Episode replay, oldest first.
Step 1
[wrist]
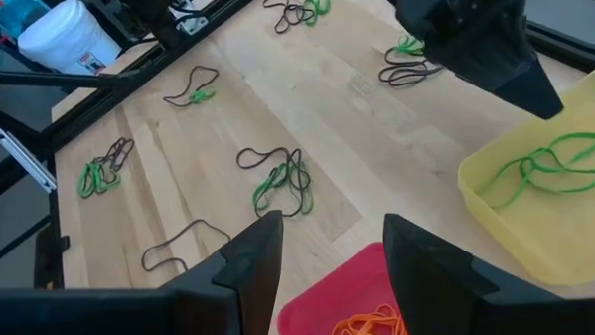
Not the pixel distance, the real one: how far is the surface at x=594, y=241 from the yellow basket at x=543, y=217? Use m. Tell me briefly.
Estimated: 0.041 m.

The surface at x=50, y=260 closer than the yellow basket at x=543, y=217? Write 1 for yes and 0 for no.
0

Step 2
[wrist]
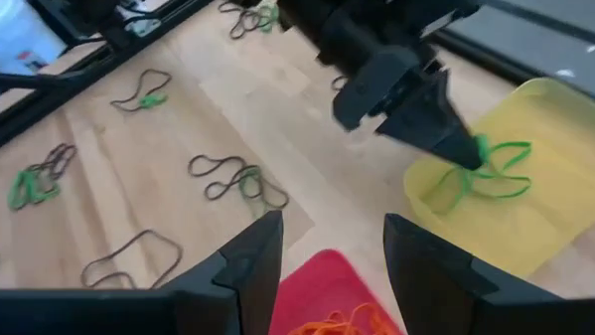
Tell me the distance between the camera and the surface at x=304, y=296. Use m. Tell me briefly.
The depth is 0.313 m.

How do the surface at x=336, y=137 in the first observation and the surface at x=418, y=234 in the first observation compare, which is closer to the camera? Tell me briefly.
Should be the surface at x=418, y=234 in the first observation.

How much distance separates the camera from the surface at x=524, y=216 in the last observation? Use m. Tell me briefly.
Looks like 0.315 m.

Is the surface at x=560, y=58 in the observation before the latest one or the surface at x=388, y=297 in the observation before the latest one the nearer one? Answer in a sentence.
The surface at x=388, y=297 in the observation before the latest one is nearer.

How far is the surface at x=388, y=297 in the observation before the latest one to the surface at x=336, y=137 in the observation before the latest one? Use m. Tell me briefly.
Just about 0.215 m.

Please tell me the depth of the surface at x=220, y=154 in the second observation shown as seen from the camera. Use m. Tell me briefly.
0.472 m or so.

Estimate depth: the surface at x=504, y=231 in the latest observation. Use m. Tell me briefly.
It's about 0.314 m away.

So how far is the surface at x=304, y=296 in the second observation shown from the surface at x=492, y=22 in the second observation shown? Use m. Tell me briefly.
Estimated: 0.499 m.

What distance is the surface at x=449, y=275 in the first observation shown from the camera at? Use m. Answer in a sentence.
The camera is 0.066 m from the surface at x=449, y=275 in the first observation shown.

